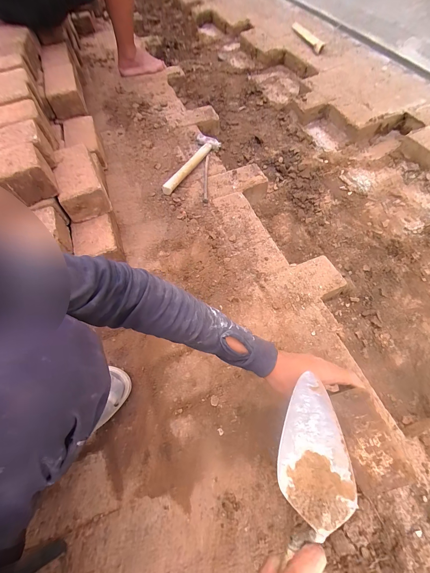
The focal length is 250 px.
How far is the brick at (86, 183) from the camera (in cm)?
67.6
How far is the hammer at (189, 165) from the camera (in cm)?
87.0
